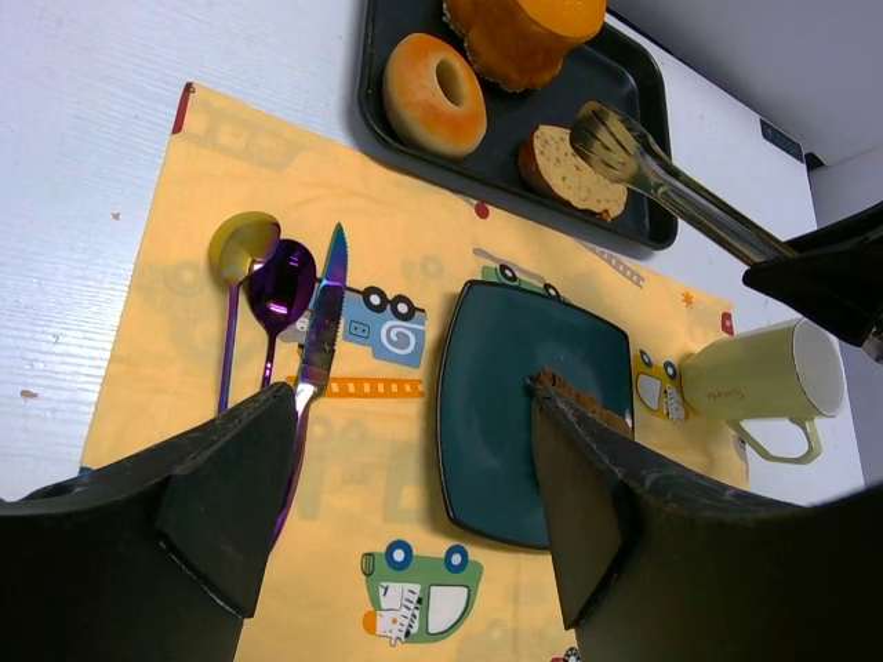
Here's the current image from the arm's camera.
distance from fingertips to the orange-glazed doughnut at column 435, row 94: 30.3 centimetres
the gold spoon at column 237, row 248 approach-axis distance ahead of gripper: 15.2 centimetres
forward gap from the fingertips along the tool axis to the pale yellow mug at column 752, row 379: 17.4 centimetres
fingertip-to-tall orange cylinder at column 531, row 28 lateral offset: Right: 7.9 centimetres
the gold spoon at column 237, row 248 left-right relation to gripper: Left
